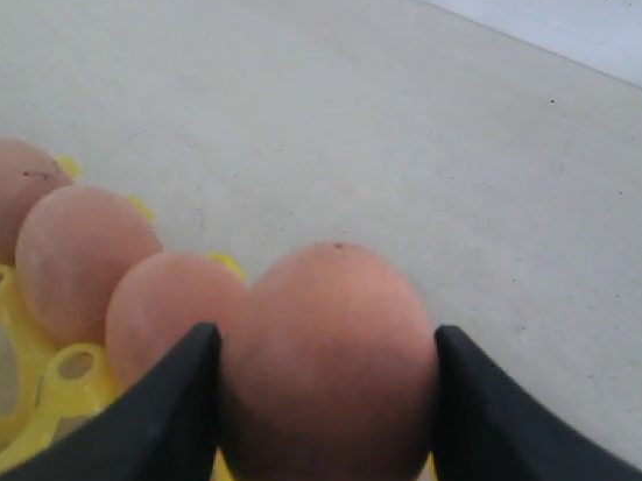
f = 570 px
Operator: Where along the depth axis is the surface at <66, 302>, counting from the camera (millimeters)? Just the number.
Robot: 166
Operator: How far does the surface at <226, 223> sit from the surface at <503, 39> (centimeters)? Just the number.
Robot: 24.7
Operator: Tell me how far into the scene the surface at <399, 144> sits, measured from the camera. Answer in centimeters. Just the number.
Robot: 30.6
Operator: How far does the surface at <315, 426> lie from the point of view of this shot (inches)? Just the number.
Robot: 3.7
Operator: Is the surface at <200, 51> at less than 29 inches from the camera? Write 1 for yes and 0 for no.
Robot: 1
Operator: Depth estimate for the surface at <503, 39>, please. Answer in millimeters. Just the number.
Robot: 389
